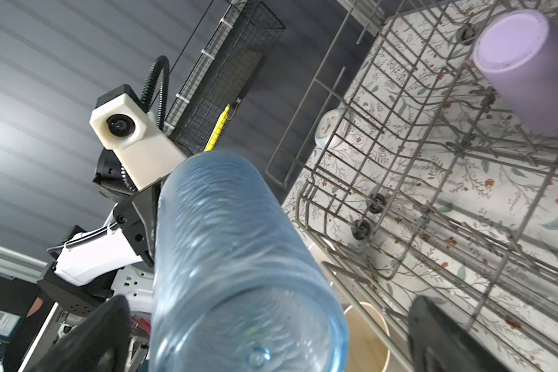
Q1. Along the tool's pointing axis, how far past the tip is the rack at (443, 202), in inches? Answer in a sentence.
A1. The remaining forward travel before the fingers are even with the rack at (443, 202) is 11.4 in.

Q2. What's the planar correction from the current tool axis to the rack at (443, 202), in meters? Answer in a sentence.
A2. The in-plane displacement from the gripper axis to the rack at (443, 202) amounts to 0.268 m to the right and 0.183 m down.

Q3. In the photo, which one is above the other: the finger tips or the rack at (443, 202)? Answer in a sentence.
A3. In the photo, the rack at (443, 202) is above the finger tips.

